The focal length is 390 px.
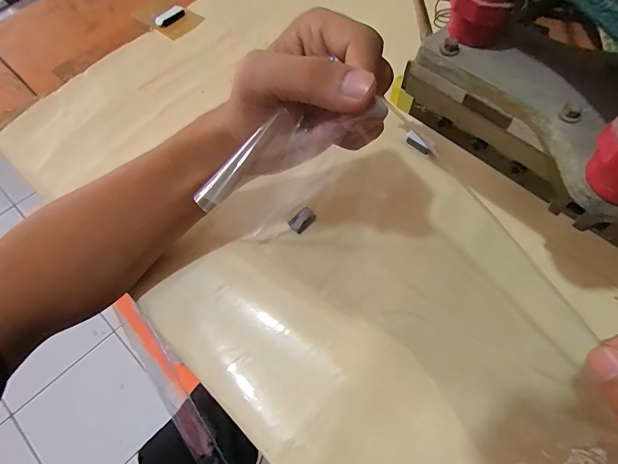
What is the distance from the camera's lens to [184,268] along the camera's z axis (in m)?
0.31

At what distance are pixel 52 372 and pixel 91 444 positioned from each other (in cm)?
24.1

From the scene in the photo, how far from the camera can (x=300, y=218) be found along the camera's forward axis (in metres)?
0.32

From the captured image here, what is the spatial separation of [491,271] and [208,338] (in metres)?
0.22

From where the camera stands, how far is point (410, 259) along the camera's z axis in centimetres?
30.5

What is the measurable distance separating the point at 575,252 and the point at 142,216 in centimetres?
33.0

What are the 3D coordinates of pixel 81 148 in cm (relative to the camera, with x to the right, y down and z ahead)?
(-22.4, -8.1, 39.0)

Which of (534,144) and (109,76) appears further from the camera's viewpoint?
(109,76)

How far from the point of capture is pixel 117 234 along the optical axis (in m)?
0.27

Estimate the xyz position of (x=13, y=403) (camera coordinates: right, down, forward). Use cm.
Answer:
(-79.1, 46.1, 105.4)

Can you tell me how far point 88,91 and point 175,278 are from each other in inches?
9.45

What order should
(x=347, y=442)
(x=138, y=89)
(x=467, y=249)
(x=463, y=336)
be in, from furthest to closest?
(x=138, y=89) → (x=467, y=249) → (x=463, y=336) → (x=347, y=442)

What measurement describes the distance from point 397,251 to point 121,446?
1.04 m

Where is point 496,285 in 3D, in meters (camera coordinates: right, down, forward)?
(0.145, 0.041, 0.296)

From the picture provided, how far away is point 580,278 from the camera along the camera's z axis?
0.29m

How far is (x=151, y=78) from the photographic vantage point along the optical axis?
16.31 inches

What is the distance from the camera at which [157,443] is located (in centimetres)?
53.0

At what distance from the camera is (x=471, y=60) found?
0.766ft

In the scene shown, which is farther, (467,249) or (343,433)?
(467,249)

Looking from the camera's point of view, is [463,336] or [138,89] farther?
[138,89]

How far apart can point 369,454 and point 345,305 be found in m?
0.10

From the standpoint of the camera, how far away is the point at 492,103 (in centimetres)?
22.9

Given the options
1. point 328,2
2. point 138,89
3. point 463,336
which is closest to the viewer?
point 463,336
